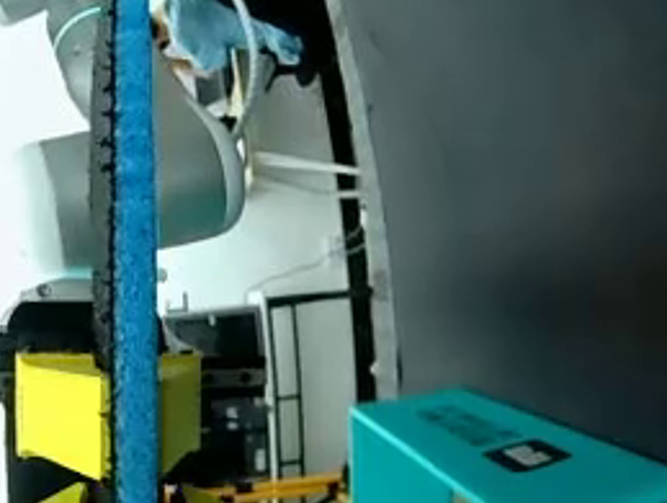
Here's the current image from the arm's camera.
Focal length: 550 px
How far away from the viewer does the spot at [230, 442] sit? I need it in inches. around 97.7in
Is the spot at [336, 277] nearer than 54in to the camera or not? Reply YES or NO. NO
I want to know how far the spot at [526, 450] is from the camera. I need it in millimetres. around 390mm
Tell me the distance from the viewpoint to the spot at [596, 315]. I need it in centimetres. around 39.5cm
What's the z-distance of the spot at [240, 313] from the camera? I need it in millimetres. around 2654mm
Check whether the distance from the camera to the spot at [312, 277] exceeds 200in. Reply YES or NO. NO
